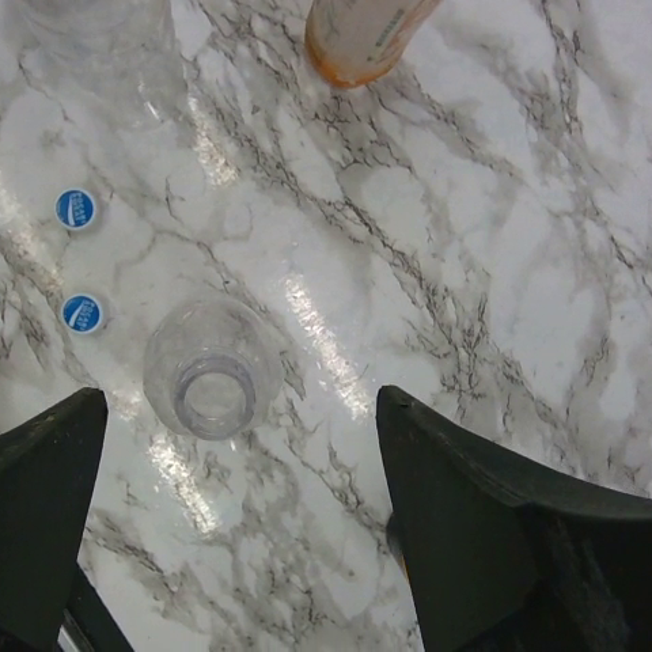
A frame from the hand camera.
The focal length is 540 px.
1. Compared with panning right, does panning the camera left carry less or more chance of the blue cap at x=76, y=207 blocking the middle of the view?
more
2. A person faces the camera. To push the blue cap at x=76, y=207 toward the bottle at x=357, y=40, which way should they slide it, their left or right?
left
